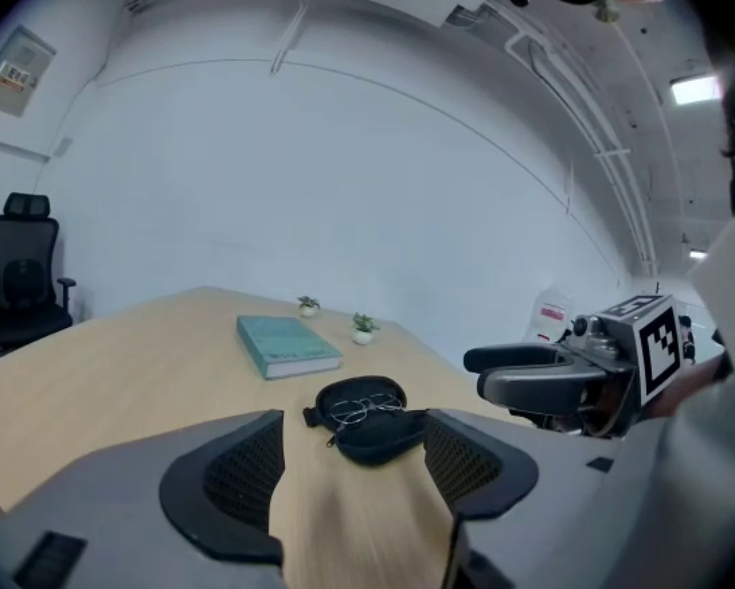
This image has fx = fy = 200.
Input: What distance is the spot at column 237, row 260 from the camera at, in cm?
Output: The depth is 89.6 centimeters.
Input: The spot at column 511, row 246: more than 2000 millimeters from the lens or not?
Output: no
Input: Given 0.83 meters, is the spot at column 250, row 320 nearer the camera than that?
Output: yes
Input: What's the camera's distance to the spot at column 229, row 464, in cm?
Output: Roughly 5.5 centimeters.
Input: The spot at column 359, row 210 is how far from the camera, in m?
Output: Somewhere near 1.019 meters.
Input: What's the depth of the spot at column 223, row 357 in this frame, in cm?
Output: Its depth is about 33.0 centimeters.
